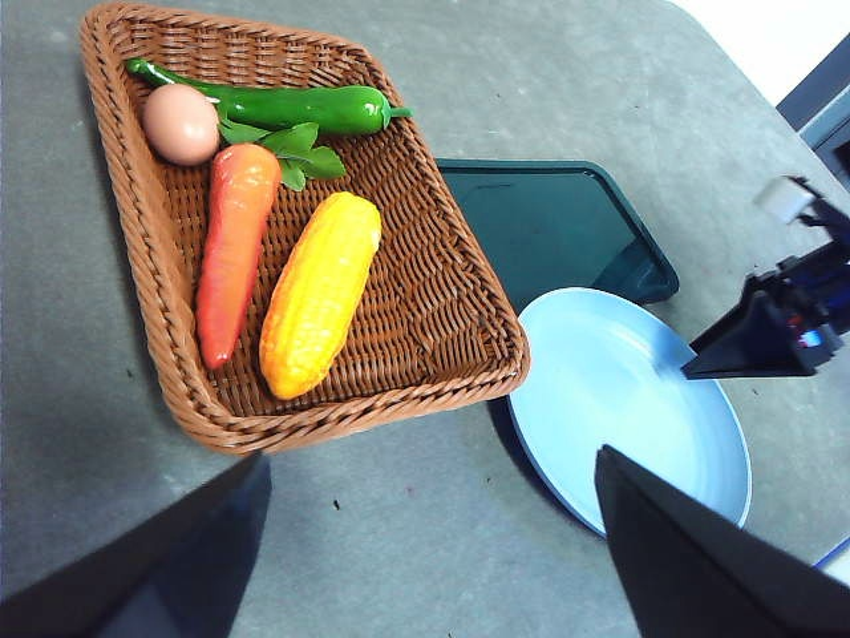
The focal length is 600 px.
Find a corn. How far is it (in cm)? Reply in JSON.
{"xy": [319, 294], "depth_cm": 32.0}
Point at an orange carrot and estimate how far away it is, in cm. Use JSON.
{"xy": [238, 246], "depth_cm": 33.1}
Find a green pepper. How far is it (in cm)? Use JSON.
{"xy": [286, 106], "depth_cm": 40.2}
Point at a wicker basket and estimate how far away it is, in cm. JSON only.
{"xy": [349, 411], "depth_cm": 27.7}
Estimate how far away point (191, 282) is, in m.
0.343
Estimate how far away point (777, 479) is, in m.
0.485
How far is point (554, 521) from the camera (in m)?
0.371
